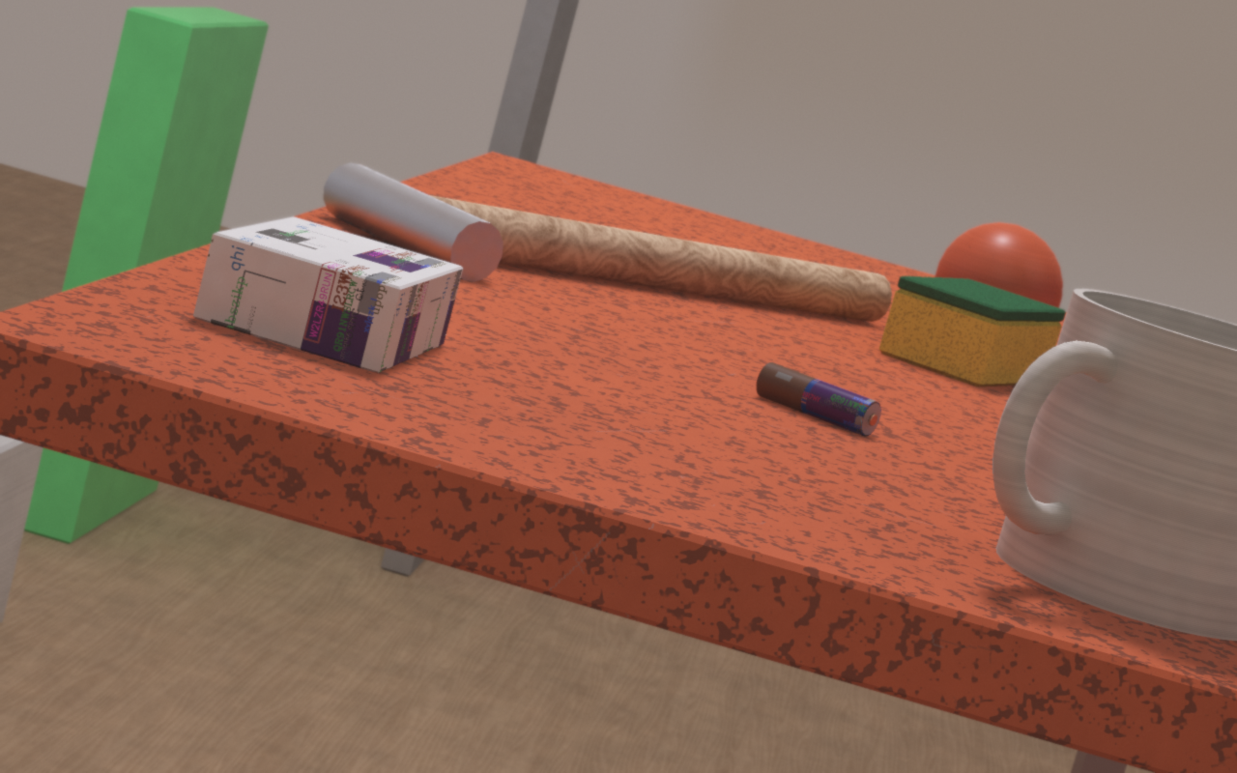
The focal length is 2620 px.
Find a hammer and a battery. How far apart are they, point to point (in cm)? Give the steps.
Hammer: pixel (592, 249), depth ≈ 121.6 cm
Battery: pixel (819, 399), depth ≈ 101.0 cm
Difference across the image ≈ 11.3 cm
Depth difference = 121.6 − 101.0 = 20.6 cm
Distance = √(difference across the image² + depth difference²) = √(11.3² + 20.6²) = 23.5 cm
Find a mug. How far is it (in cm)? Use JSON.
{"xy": [1127, 464], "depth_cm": 80.6}
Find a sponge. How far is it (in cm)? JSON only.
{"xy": [968, 329], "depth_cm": 122.1}
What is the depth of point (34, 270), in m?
4.645
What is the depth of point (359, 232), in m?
1.182
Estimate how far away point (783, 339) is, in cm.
120.6
